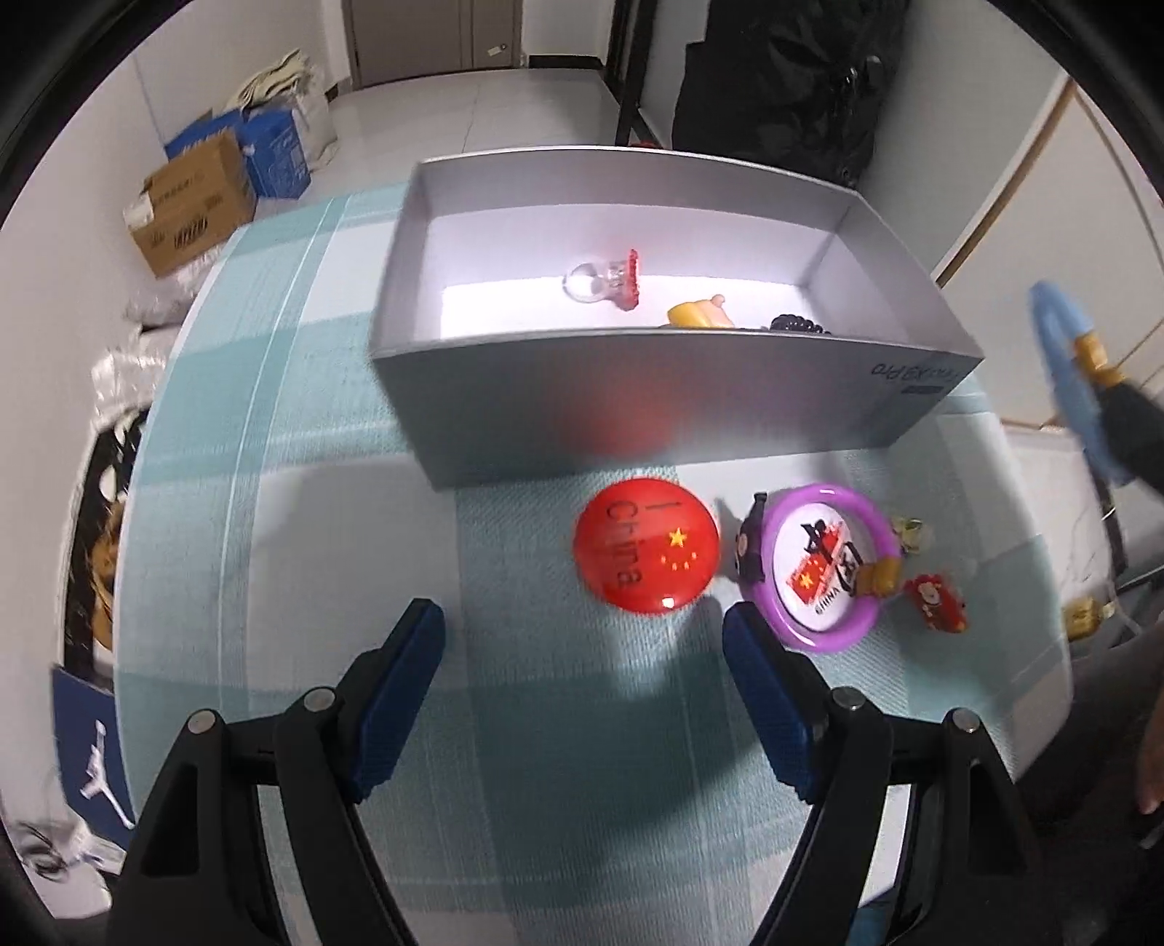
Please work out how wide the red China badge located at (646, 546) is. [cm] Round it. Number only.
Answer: 4
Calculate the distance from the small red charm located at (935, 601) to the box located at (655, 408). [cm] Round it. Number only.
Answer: 12
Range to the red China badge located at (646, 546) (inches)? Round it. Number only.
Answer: 5
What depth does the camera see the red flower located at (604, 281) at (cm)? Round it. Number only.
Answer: 16
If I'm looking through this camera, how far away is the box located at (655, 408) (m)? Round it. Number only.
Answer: 0.11
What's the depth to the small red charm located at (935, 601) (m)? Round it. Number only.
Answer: 0.12
